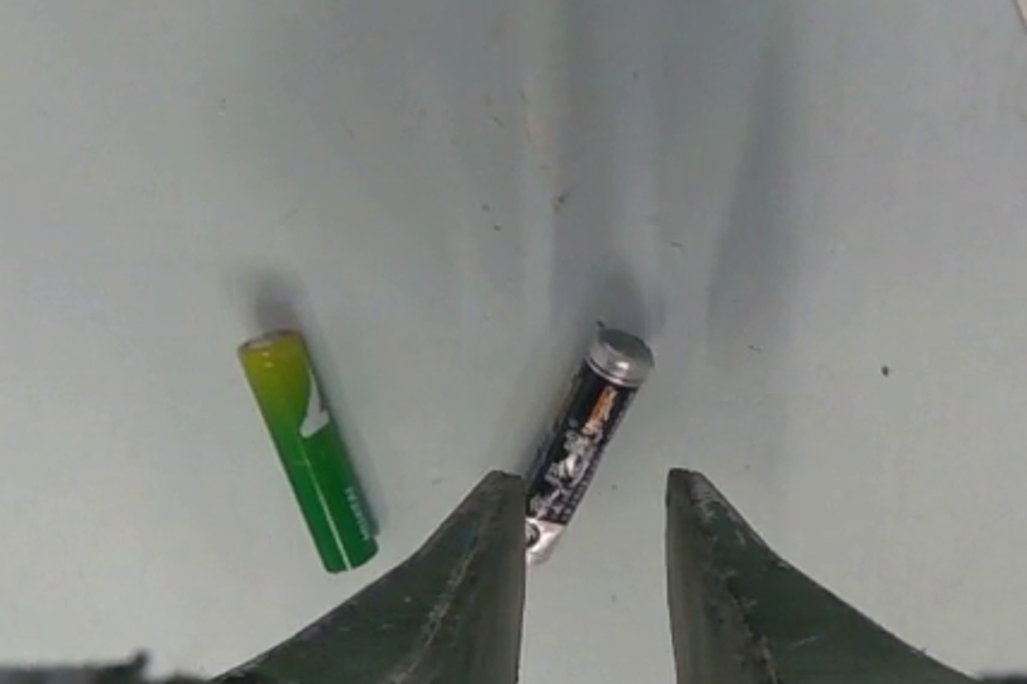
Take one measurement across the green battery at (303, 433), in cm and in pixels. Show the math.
Actual size ≈ 4.4 cm
Opposite edges: (265, 331), (355, 567)
Size in pixels = √((355 − 265)² + (567 − 331)²) = 253 px
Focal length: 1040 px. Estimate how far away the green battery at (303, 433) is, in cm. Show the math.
Depth = focal length × actual size / size in pixels = 1040 × 4.4 / 253 = 18.1 cm
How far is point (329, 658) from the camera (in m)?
0.082
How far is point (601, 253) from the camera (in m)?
0.158
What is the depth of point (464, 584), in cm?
10.0
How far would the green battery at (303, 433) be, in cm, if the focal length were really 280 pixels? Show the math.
Depth = focal length × actual size / size in pixels = 280 × 4.4 / 253 = 4.9 cm
